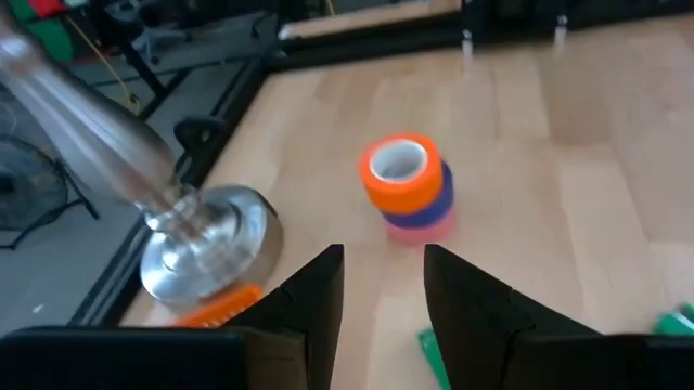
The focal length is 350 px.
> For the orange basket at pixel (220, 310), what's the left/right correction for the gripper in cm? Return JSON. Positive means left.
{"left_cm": 9.8}
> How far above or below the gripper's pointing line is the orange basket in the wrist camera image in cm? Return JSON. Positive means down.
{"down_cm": 9.7}
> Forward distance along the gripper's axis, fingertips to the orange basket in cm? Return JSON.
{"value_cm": 10.1}
